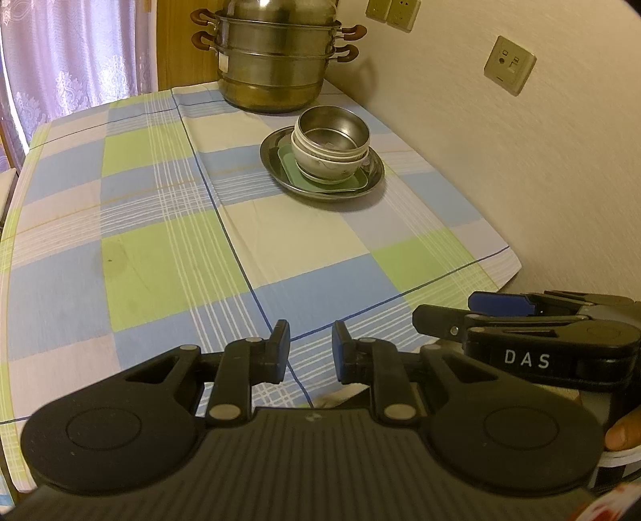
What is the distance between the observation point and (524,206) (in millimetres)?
449

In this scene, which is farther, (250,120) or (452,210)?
(250,120)

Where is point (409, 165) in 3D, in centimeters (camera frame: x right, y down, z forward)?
(18.7, -17.6, 55.0)

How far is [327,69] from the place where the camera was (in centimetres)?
81.9

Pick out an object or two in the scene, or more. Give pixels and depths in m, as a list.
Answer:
- green square plate (302, 181): 0.432 m
- round steel plate (280, 168): 0.440 m
- steel bowl (332, 130): 0.466 m
- tall steel steamer pot (276, 60): 0.513 m

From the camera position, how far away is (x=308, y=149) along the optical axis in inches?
15.81

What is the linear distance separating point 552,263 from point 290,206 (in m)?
0.474

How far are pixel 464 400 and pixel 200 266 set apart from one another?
1.031 ft

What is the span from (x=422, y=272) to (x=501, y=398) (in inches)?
12.83

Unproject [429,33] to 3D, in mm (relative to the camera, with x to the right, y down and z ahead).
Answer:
(248, -481, 480)

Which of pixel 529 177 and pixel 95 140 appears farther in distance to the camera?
pixel 95 140

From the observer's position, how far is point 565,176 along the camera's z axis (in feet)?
1.166

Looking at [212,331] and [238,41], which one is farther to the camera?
[238,41]

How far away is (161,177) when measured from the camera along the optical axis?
1.369ft

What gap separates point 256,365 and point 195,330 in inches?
8.26

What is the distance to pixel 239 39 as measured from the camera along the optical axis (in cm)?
48.1

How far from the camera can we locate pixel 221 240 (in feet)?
1.167

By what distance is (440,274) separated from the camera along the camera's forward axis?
1.221ft
